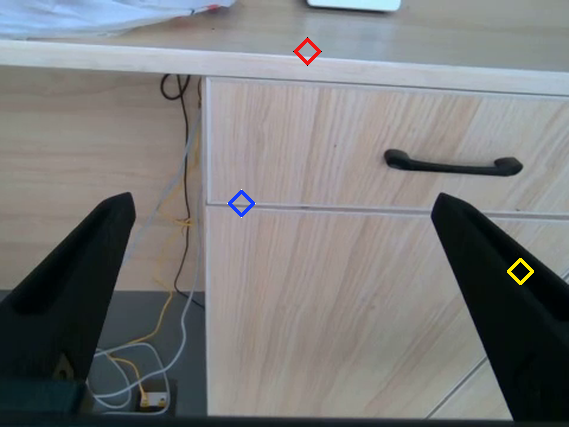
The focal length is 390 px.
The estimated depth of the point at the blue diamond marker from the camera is 38.2 centimeters.
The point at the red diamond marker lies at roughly 30.3 centimeters from the camera.
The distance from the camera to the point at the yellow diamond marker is 10.2 centimeters.
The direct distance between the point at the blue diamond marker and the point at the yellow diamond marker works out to 29.8 centimeters.
